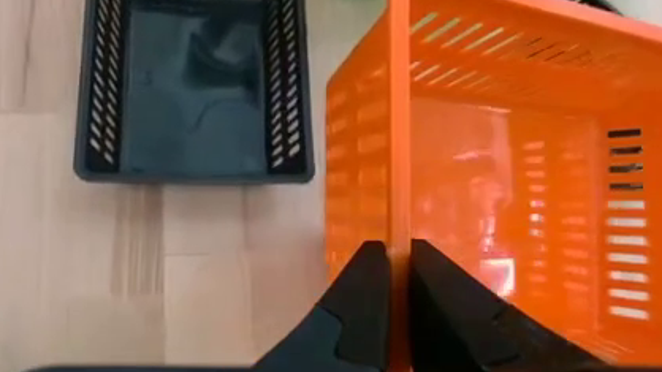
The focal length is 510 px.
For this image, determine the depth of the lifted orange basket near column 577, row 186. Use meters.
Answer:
approximately 0.199 m
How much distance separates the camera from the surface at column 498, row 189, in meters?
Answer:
approximately 0.186 m
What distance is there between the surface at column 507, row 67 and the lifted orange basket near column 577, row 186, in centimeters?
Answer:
approximately 7.8 cm
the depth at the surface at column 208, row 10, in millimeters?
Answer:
approximately 319 mm
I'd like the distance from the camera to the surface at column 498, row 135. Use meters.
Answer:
approximately 0.182 m
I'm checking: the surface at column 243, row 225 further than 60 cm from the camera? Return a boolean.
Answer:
false
